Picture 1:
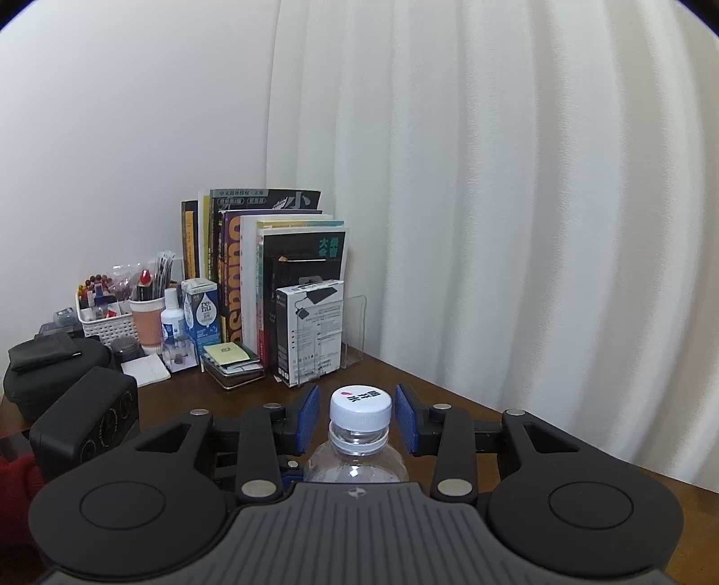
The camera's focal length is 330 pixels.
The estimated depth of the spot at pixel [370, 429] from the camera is 12.8 cm.
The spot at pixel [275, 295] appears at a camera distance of 47.5 cm.
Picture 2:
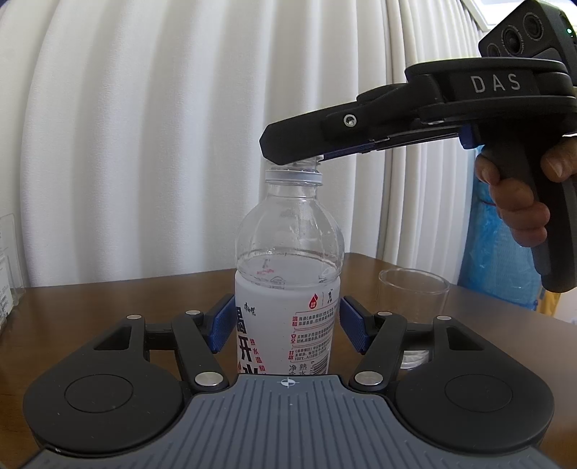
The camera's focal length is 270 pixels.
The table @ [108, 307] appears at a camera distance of 29.1 cm.
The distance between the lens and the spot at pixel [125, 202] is 38.7 cm.
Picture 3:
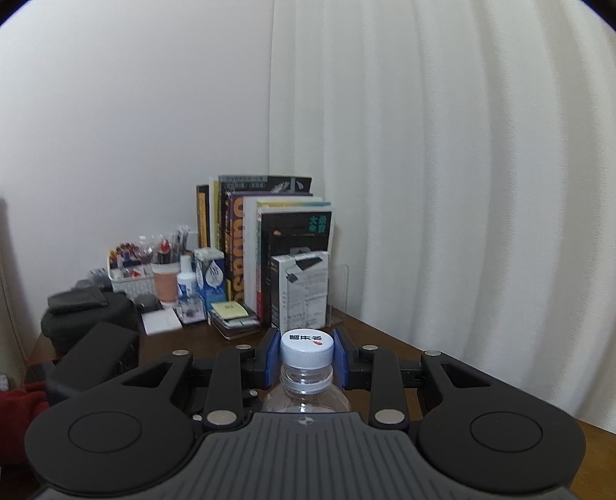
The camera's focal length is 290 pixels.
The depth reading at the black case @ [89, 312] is 42.1 cm.
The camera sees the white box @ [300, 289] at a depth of 49.2 cm.
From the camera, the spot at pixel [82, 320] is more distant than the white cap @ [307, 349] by 26.8 cm.
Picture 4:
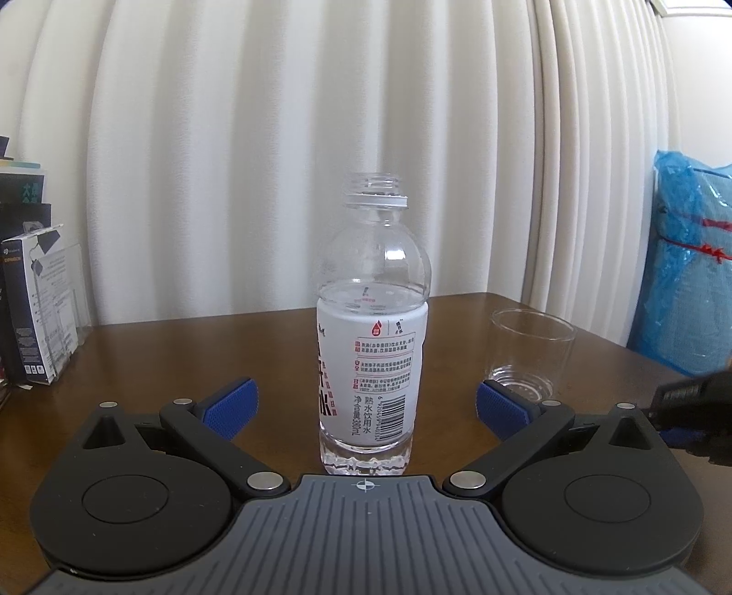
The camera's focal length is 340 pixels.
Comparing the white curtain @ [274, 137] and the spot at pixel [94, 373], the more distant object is the white curtain @ [274, 137].
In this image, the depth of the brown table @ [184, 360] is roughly 33.0 cm.
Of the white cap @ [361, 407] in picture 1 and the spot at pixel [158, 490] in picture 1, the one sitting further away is the white cap @ [361, 407] in picture 1.
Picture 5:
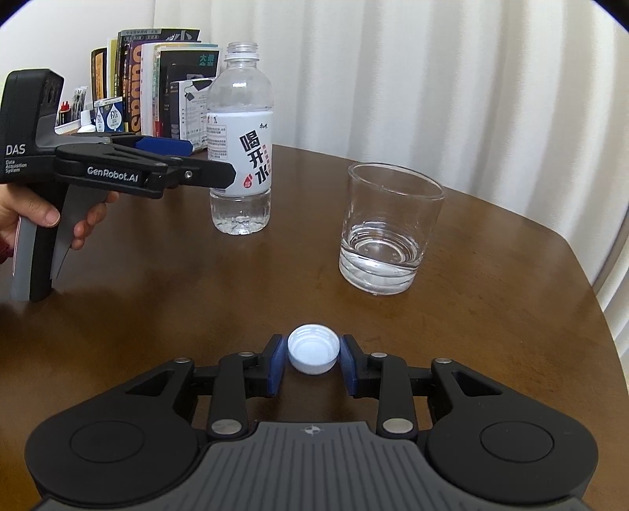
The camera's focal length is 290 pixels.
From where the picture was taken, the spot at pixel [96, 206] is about 17.5 cm away.
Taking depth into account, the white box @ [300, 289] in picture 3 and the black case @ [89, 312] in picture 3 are 41.0 cm apart.
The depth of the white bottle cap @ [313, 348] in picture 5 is 13.3 cm.
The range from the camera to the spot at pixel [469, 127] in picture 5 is 44.5 cm.
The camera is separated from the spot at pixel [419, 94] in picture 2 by 7.0 cm.
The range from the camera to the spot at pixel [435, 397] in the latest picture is 7.9 cm.
